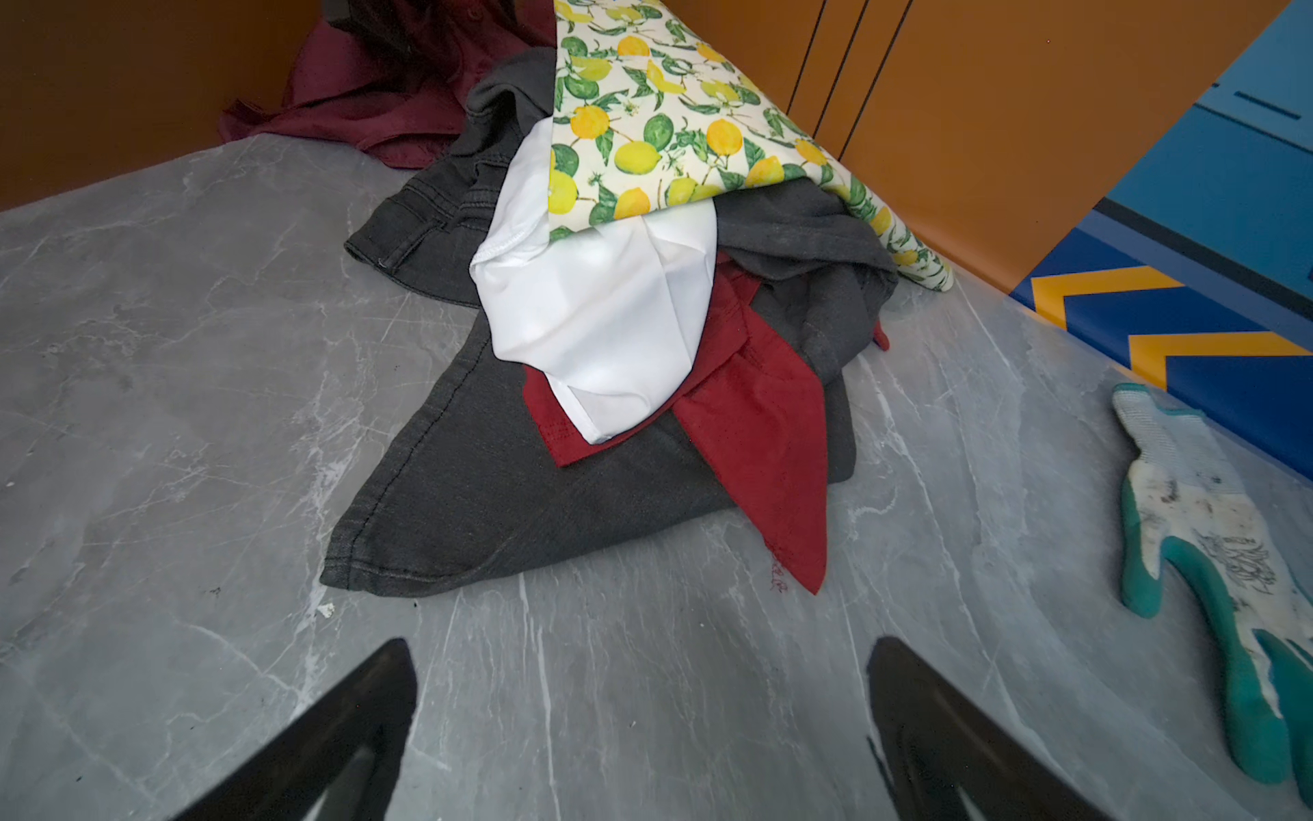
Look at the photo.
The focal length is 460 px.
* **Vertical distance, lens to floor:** 25.0 centimeters
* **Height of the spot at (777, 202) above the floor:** 9.4 centimeters
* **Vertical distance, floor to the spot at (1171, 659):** 0.0 centimeters
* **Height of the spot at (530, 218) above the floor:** 8.0 centimeters
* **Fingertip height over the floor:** 14.4 centimeters
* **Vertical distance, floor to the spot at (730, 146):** 11.7 centimeters
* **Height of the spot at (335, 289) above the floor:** 0.0 centimeters
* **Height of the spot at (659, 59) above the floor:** 12.7 centimeters
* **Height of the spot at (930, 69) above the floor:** 10.2 centimeters
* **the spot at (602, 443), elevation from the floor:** 2.0 centimeters
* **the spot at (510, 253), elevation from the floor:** 6.4 centimeters
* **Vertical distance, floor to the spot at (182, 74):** 3.1 centimeters
